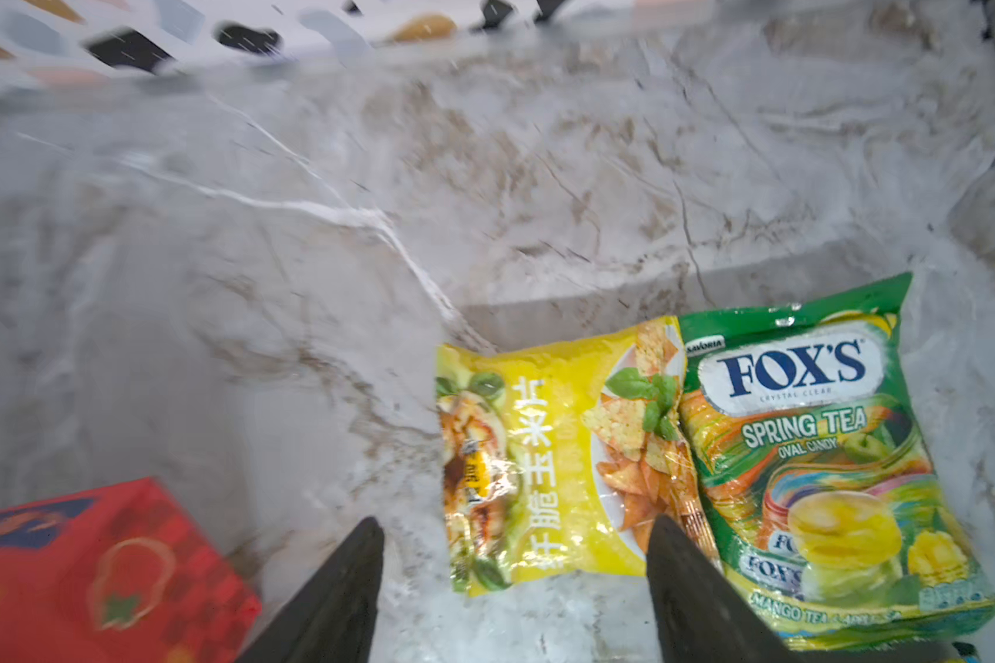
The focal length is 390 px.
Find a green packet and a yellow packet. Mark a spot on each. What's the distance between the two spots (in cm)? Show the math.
Green packet: pixel (815, 451), depth: about 20.1 cm
Yellow packet: pixel (541, 451), depth: about 20.2 cm
Gap across the image: about 14.0 cm
Depth gap = 20.2 - 20.1 = 0.1 cm
Distance = sqrt(gap across the image^2 + depth gap^2) = sqrt(14.0^2 + 0.1^2) = 14.0 cm
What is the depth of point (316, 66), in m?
0.311
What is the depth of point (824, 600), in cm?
18.3
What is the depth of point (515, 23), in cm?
31.3
